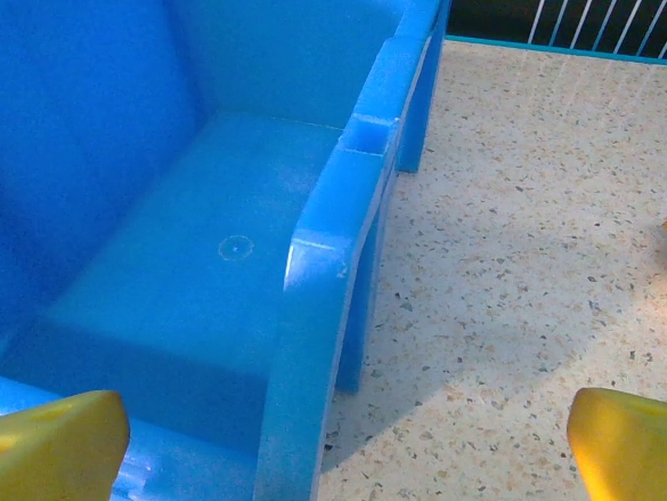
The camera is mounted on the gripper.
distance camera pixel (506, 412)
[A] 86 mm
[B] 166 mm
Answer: [B]
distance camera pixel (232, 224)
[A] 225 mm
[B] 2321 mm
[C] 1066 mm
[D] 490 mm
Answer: [A]
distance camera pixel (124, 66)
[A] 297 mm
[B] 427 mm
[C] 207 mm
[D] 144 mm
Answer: [C]
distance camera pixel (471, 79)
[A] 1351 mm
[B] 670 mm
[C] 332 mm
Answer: [C]
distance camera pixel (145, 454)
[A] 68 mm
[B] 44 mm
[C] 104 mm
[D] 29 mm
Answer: [C]
